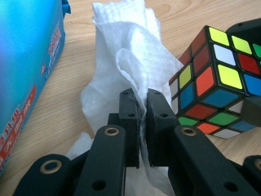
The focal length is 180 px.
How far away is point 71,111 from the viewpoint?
0.124 meters

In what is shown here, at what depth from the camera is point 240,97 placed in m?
0.105

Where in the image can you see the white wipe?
(121, 73)

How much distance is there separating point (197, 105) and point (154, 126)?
62 millimetres

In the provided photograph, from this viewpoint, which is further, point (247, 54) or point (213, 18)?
point (213, 18)

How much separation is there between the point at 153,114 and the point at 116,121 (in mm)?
15

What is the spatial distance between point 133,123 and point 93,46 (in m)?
0.117

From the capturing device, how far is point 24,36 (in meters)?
0.074

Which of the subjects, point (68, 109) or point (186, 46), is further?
point (186, 46)

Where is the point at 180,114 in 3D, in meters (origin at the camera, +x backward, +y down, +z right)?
(-0.129, 0.012, 0.036)

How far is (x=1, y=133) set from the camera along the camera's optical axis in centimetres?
6.7

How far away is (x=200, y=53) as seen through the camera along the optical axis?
0.416 ft

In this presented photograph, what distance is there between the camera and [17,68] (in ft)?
0.234

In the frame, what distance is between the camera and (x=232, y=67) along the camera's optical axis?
0.112 metres

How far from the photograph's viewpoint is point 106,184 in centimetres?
4.0

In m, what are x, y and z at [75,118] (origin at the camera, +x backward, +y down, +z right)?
(-0.122, 0.014, -0.039)

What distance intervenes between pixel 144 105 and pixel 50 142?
6.9 cm

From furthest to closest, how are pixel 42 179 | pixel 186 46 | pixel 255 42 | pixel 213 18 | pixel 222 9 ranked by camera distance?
pixel 222 9, pixel 213 18, pixel 186 46, pixel 255 42, pixel 42 179
